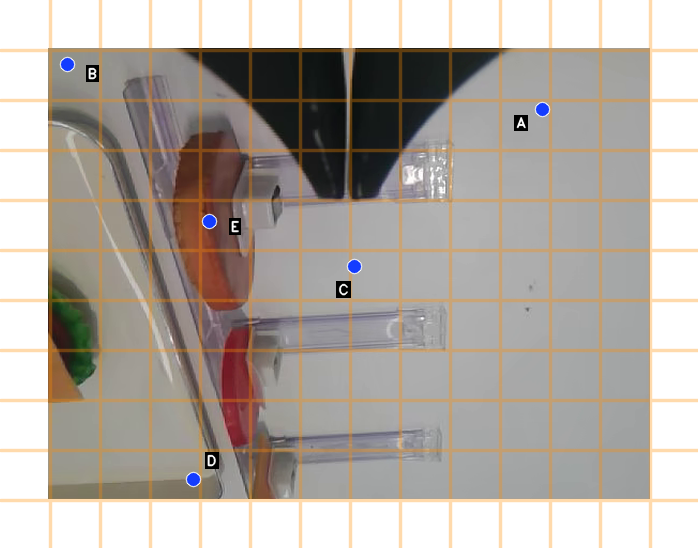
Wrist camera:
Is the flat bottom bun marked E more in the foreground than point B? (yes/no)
yes
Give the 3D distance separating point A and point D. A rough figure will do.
about 44 cm
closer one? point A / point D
point A
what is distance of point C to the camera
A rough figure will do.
about 39 cm
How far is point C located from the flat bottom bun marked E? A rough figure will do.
about 15 cm
